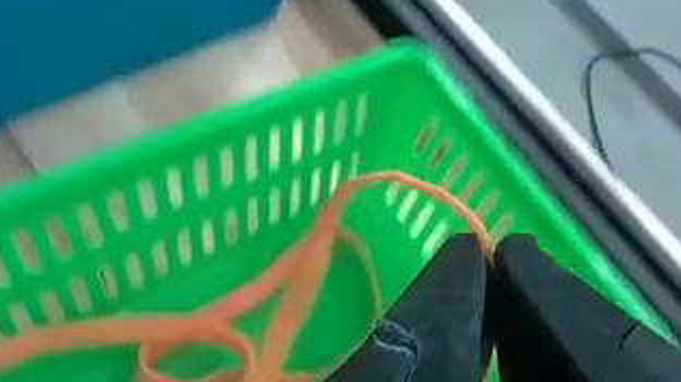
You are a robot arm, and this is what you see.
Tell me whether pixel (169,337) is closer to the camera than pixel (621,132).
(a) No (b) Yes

b

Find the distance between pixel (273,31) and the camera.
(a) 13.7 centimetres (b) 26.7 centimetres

b

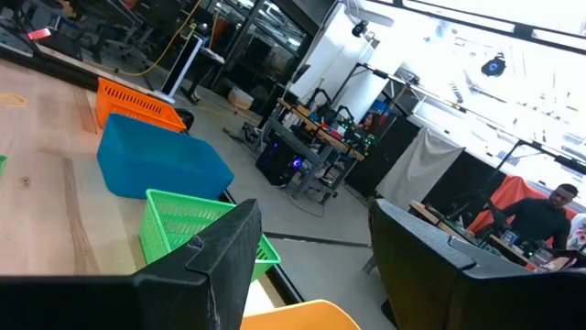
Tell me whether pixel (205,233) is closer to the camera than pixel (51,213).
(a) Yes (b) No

a

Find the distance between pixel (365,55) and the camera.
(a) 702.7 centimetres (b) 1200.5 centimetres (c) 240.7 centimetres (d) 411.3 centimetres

d

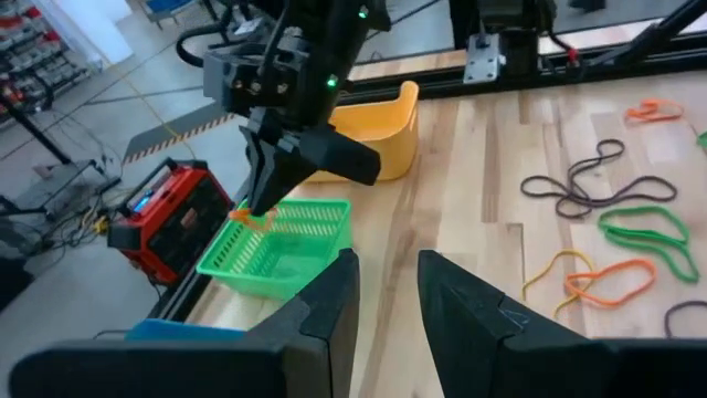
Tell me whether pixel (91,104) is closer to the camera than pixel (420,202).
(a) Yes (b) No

b

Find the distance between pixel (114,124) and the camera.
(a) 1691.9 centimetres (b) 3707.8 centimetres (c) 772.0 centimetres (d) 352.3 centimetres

d

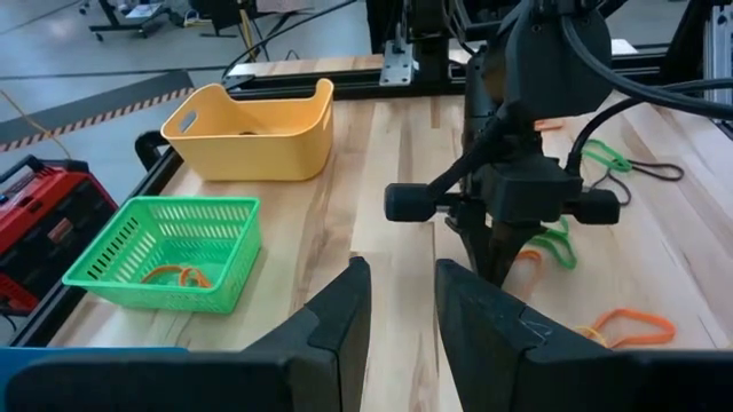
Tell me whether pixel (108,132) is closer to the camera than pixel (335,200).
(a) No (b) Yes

a

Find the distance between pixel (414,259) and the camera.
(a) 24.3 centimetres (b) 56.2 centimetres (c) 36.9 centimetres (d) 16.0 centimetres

c

